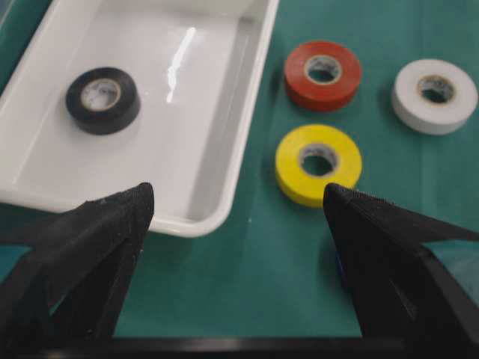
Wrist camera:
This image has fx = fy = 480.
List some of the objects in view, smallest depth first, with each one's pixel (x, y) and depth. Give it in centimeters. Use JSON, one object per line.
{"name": "yellow tape roll", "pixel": [330, 143], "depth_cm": 42.4}
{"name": "black tape roll", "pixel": [105, 100], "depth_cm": 45.9}
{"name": "white tape roll", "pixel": [430, 96], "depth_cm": 46.6}
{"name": "red tape roll", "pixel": [320, 75], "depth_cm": 48.1}
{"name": "white plastic tray", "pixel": [196, 66], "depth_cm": 48.9}

